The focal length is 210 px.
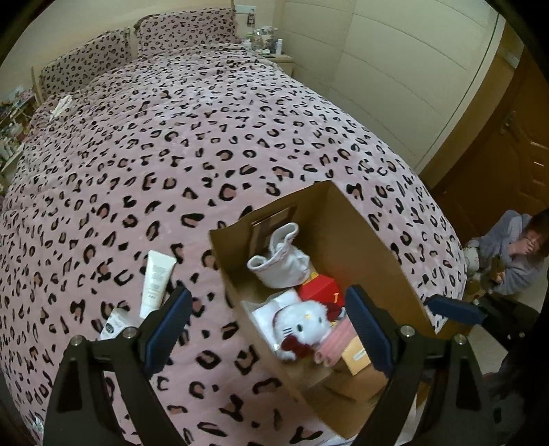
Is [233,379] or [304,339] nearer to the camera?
[304,339]

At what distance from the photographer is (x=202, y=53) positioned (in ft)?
2.936

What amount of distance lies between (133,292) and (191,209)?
0.580 ft

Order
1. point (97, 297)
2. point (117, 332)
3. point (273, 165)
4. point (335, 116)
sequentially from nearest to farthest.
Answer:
point (117, 332), point (97, 297), point (273, 165), point (335, 116)

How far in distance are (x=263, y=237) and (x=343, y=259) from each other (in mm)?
109

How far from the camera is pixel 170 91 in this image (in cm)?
59.6

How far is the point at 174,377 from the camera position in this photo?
0.781ft

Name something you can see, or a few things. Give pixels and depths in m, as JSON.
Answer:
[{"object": "white tube", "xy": [156, 278], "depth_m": 0.279}, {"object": "small white packet", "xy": [115, 324], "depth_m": 0.225}, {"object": "wide bed", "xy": [213, 137], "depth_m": 0.466}]

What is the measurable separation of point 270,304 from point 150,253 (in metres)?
0.201

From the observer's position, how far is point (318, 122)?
541 millimetres

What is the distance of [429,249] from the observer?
1.311ft

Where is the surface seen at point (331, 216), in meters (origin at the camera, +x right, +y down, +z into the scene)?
(0.076, -0.016, 0.248)

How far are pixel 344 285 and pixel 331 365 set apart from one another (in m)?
0.117

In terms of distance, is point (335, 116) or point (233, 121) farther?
point (335, 116)

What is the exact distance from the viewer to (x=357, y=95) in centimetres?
103.3

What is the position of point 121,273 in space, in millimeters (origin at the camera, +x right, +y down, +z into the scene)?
(-248, 75, 288)

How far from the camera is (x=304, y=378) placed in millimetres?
258

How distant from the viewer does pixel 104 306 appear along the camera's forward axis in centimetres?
25.9
